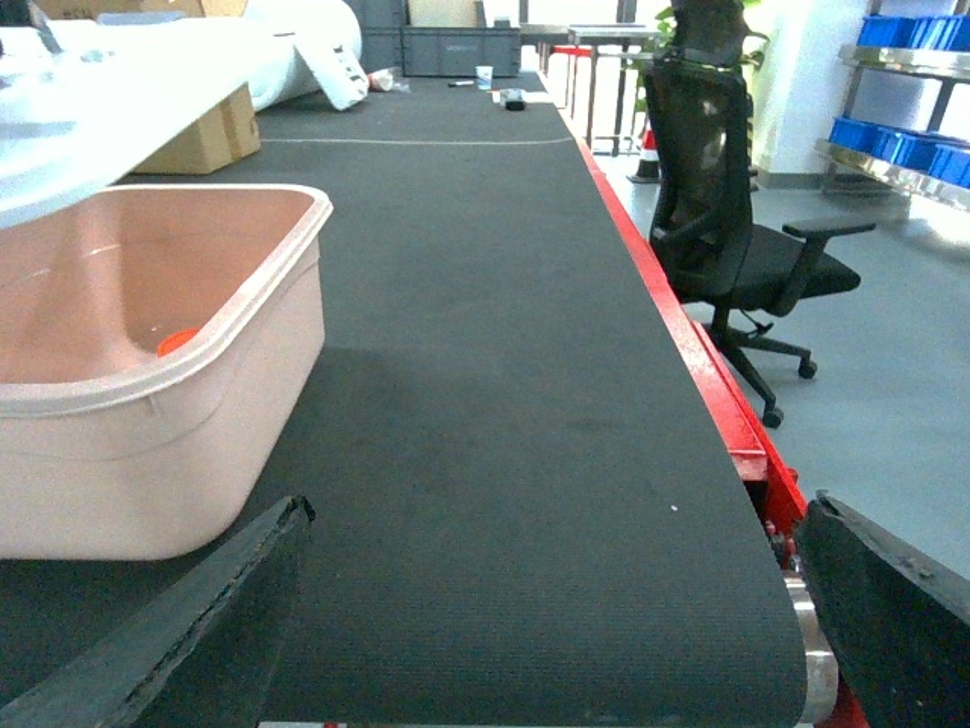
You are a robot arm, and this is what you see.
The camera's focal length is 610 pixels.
Q: Looking at the image, is the box at pixel (137, 451) situated on the gripper's left or right?
A: Left
Q: Robot self-check: advance 0.2 meters in gripper direction; still short of the box at pixel (137, 451)? Reply YES or NO.
A: NO
